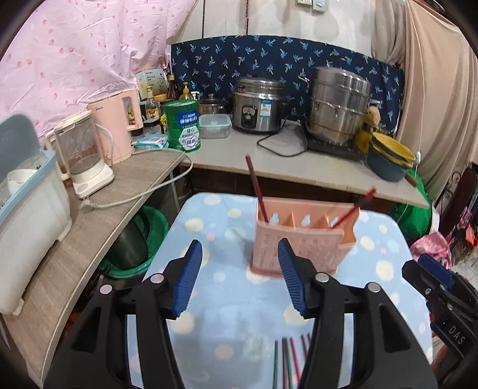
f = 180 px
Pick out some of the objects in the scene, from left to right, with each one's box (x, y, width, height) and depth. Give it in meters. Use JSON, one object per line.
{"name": "green tin can", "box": [164, 100, 36, 52], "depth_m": 0.571}
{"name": "clear plastic container", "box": [199, 114, 33, 25], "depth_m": 0.732}
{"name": "silver rice cooker", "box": [232, 77, 52, 57], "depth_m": 0.722}
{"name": "pink plastic utensil holder", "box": [251, 197, 108, 79], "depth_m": 0.325}
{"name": "stainless steel steamer pot", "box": [300, 67, 71, 79], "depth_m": 0.563}

